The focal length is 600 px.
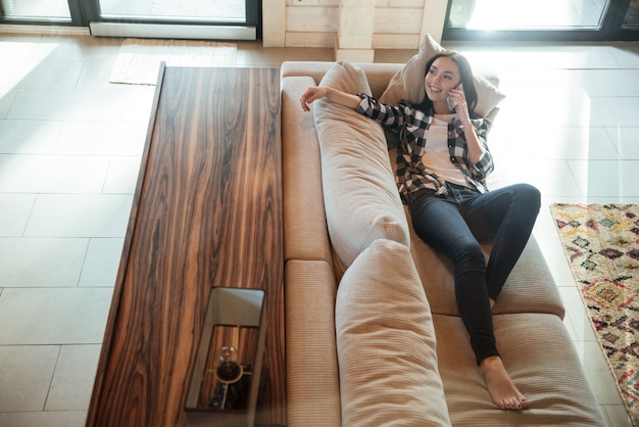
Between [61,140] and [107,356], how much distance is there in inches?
75.3

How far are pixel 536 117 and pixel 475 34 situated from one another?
2.92 feet

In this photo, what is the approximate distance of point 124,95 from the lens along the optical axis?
3371 millimetres

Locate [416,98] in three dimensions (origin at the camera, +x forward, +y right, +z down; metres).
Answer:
(2.53, 0.41, -0.48)

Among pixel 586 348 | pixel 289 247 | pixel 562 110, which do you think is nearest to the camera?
pixel 289 247

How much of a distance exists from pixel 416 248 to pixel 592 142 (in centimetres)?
168

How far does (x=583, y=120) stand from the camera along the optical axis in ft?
11.3

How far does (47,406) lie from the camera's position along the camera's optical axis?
1992 millimetres

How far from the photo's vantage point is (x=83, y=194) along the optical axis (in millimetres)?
2758

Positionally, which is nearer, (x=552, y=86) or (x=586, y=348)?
(x=586, y=348)

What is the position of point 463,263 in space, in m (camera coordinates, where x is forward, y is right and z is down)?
(1.98, 0.47, 0.16)

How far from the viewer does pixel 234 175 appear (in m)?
1.99

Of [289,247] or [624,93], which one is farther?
[624,93]

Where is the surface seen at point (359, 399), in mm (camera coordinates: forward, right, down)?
(1426, 95, 439)

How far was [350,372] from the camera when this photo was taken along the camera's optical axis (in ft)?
4.90

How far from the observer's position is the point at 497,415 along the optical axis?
171 centimetres

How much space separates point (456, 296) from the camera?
6.47ft

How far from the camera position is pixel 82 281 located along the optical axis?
2391 mm

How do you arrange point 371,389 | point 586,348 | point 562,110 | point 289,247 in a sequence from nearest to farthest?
1. point 371,389
2. point 289,247
3. point 586,348
4. point 562,110

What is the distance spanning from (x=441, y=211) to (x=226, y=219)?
30.9 inches

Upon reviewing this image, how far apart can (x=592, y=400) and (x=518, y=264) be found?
0.52 metres

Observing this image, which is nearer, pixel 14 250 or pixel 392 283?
pixel 392 283

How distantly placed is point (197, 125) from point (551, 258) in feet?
5.37
